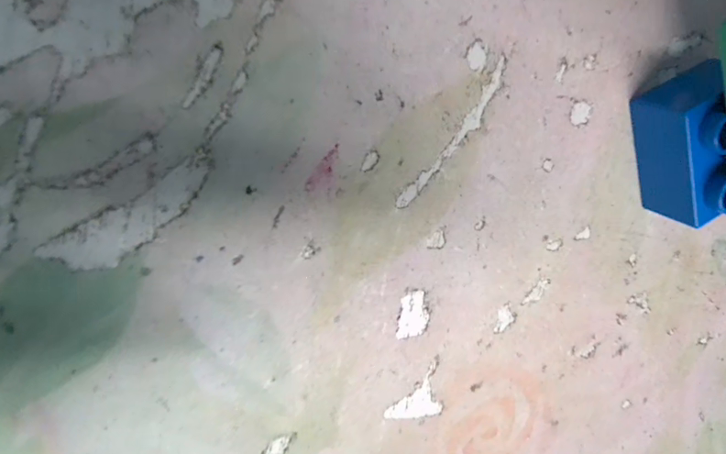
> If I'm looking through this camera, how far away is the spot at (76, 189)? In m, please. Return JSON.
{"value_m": 0.116}
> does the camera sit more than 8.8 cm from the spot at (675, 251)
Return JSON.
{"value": true}
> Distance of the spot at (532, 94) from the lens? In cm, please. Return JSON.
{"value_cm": 14.3}
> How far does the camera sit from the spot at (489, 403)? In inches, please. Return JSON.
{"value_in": 6.6}
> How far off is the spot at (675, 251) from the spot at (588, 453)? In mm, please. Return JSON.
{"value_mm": 64}
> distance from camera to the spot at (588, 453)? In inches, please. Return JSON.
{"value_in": 7.4}
